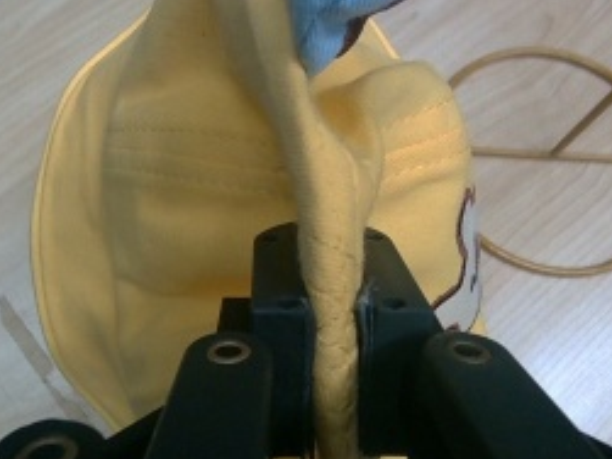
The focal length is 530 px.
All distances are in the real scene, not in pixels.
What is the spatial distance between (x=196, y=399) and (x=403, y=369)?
3.4 cm

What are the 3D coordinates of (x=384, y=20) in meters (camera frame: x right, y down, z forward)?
(0.053, -0.145, 0.379)

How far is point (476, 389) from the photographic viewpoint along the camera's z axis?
66mm

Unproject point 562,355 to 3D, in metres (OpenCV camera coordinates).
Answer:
(0.146, 0.072, 0.311)

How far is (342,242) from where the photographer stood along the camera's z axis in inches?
3.34

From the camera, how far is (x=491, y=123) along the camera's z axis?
358 millimetres

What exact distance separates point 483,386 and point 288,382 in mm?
29

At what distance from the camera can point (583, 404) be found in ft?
0.992

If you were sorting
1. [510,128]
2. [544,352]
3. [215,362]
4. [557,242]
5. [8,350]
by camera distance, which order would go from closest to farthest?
[215,362], [8,350], [544,352], [557,242], [510,128]

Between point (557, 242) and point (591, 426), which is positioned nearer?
point (591, 426)

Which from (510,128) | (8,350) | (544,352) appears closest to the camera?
(8,350)

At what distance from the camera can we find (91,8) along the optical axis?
1.193ft

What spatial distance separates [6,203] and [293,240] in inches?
10.76

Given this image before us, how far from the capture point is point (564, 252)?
33.1cm

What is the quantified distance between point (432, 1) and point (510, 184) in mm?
145

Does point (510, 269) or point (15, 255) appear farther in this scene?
point (510, 269)

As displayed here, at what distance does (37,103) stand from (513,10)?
0.333 metres

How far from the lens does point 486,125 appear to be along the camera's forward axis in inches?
14.04

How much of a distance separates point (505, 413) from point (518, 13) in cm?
39.1

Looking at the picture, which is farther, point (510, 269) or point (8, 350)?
point (510, 269)

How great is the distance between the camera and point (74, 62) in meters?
0.348

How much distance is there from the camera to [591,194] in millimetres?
347

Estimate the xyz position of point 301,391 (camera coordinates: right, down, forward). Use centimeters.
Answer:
(-0.1, 2.5, 8.0)
